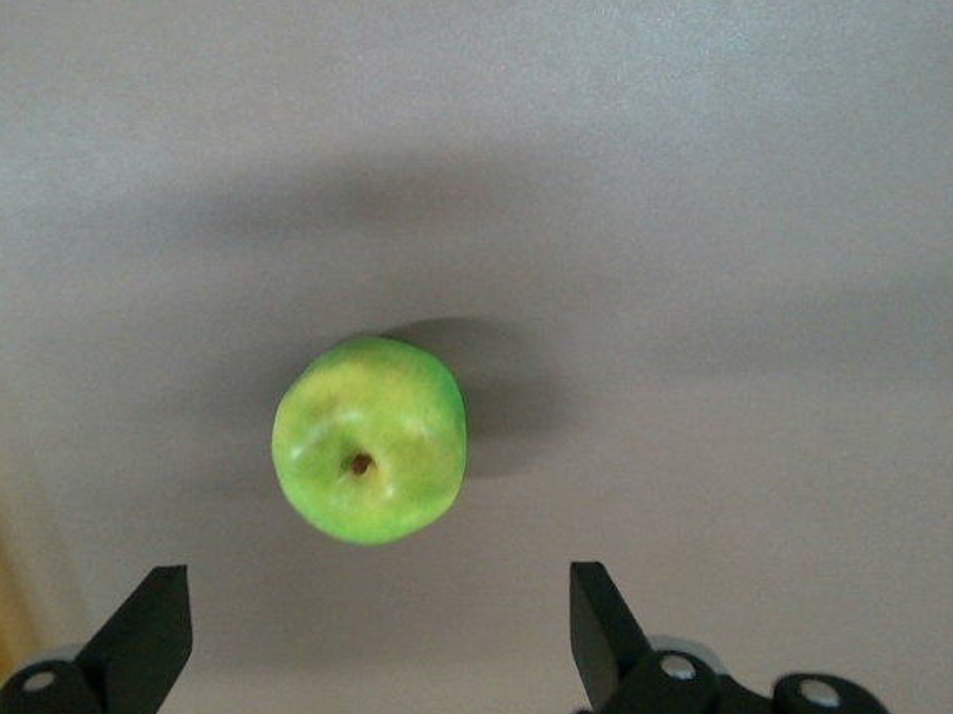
(1) Estimate the camera's range to the apple at pixel (369, 439). [cm] Leave out the unit.
Solution: 23.9
(2) Do you know how wide the apple at pixel (369, 439) is? [cm] Leave out the unit.
Solution: 7.4
